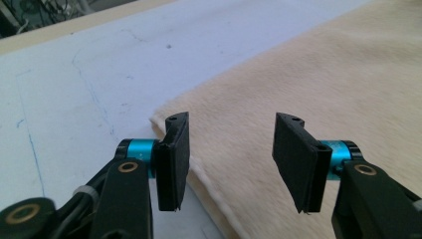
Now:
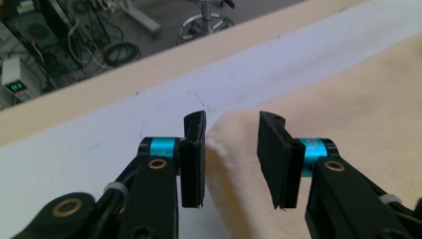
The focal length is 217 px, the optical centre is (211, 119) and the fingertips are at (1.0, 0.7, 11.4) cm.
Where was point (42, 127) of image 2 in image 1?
out of view
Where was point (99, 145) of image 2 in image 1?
[29, 71]
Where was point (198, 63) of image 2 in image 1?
[134, 12]
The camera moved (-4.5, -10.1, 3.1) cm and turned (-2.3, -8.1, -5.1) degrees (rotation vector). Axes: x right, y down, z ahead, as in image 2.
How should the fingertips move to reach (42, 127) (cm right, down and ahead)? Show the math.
In image 1: out of view, so can't triangulate
Depth by eye ~ 23.2 cm
Right of the camera ~ -18.3 cm
Down from the camera ~ 0.9 cm
From the fingertips = (right, down, depth) - fingertips = (-18.3, 0.9, 23.2) - (1.0, 0.7, 11.4) = (-19.3, 0.2, 11.8) cm
Would the fingertips close on that exact spot? no
